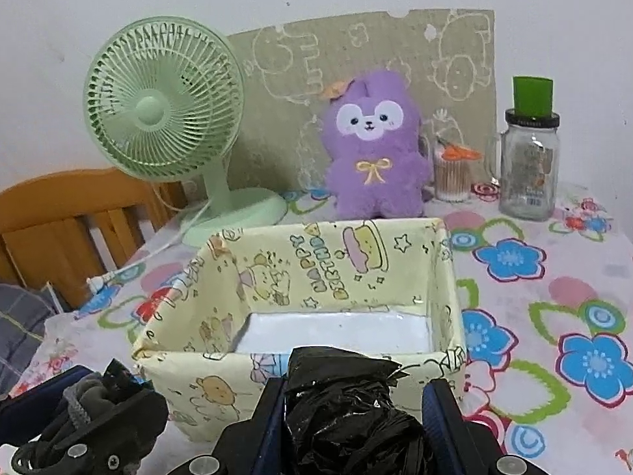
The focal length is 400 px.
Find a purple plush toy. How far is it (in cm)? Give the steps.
Pixel: (380, 170)
Edges: (325, 148), (418, 141)
Apparent size = √((418 − 325)² + (148 − 141)²) = 93 px
True size ≈ 12.7 cm
Distance from the camera = focal length × true size ÷ apparent size = 400 × 12.7 ÷ 93 = 54.6 cm
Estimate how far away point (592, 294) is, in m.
0.357
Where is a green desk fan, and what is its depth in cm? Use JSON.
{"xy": [163, 85], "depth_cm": 36.9}
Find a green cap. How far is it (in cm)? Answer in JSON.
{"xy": [531, 94], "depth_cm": 41.0}
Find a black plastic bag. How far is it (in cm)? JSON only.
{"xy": [358, 461], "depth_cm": 9.8}
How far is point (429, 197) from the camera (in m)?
0.573
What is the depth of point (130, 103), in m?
0.374
